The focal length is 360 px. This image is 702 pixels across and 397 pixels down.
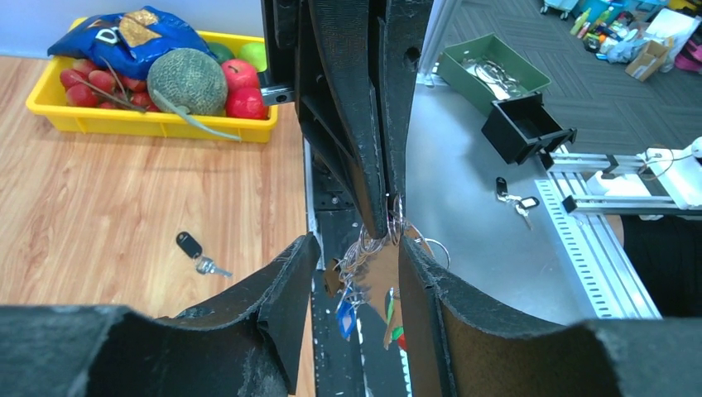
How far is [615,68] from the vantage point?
2.851 m

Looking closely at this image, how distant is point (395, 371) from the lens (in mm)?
477

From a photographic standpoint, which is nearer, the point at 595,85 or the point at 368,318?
the point at 368,318

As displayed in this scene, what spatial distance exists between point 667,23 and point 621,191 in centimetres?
336.0

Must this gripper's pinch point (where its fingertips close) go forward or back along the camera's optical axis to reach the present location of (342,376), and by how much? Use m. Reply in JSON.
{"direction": "forward", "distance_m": 0.314}

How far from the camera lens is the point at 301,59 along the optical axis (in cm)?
15.6

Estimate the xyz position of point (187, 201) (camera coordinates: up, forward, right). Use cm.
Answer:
(0.1, 56.2, -26.8)

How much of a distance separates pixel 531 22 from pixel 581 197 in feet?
9.697

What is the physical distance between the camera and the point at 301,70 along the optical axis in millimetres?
161

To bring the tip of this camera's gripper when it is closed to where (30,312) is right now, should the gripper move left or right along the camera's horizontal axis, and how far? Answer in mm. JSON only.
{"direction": "left", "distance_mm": 30}

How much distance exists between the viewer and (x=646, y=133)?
2407mm

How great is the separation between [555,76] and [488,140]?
2301 millimetres

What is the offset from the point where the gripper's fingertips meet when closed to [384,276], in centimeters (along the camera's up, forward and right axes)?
(-2.0, 3.2, 1.5)

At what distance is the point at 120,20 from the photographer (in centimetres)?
61.1

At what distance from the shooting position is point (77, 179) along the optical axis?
54.7 cm

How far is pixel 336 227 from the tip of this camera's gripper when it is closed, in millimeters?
436

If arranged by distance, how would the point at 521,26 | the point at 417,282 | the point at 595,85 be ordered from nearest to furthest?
the point at 417,282, the point at 595,85, the point at 521,26

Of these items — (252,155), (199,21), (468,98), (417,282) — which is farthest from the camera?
(468,98)

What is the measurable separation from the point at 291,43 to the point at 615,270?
726 millimetres

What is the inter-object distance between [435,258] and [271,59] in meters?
0.467

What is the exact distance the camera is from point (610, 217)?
74.8cm

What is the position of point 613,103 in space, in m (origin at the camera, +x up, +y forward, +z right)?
(0.704, 2.538, 1.830)

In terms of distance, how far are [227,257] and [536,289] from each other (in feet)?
1.631

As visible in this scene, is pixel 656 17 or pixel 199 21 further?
pixel 656 17

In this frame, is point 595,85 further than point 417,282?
Yes

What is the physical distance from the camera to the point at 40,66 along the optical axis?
25.84 inches

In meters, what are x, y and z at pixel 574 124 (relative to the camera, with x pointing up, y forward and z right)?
(0.503, 2.303, 1.410)
